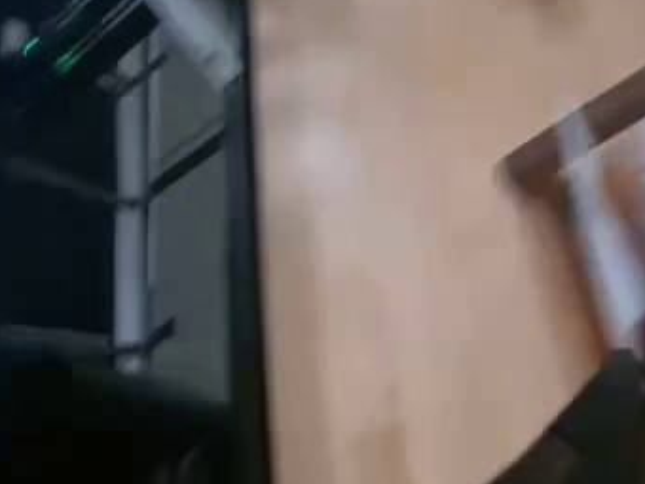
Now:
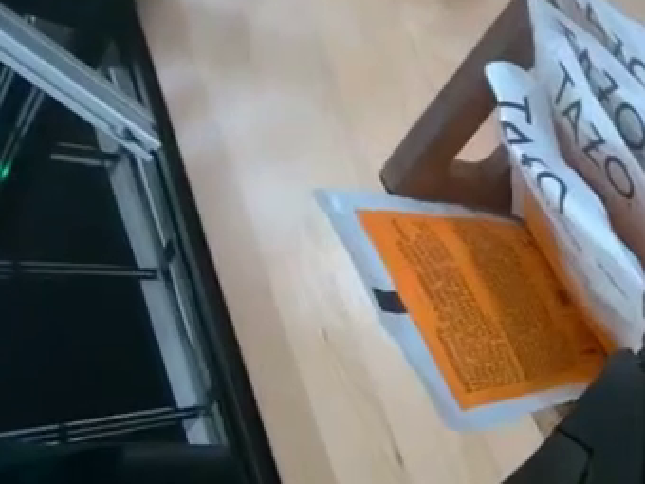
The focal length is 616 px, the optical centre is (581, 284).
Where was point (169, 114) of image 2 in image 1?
[254, 54]
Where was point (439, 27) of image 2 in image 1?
[532, 42]
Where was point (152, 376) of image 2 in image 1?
[99, 308]
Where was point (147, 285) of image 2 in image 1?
[120, 217]
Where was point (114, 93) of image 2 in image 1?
[211, 24]
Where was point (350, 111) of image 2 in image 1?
[433, 90]
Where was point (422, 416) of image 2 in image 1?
[432, 358]
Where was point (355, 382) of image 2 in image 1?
[375, 319]
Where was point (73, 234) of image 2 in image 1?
[60, 148]
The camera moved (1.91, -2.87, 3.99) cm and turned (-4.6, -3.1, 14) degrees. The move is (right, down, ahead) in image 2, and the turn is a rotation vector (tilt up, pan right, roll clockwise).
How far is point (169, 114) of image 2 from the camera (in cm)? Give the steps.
Match in image 1: (254, 54)
Lens distortion: small
Corrected for the turn = (254, 54) rotated by (4.6, 3.1, -14) degrees = (236, 87)
Parallax in x = 236 - 169 = 67 px
Pixels from centre = 236 - 581 = -345 px
Depth = (focal length · move right - pixels from centre · move ahead) / parallax = (616 · 1.91 - (-345) · 3.99) / 67 = (1176.56 - (-1376.55)) / 67 = 2553.11 / 67 = 38.1 cm
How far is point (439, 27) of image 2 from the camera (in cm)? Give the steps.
Match in image 1: (532, 42)
Lens distortion: small
Corrected for the turn = (532, 42) rotated by (4.6, 3.1, -14) degrees = (499, 1)
Parallax in x = 499 - 439 = 60 px
Pixels from centre = 499 - 581 = -82 px
Depth = (focal length · move right - pixels from centre · move ahead) / parallax = (616 · 1.91 - (-82) · 3.99) / 60 = (1176.56 - (-327.18)) / 60 = 1503.74 / 60 = 25.1 cm
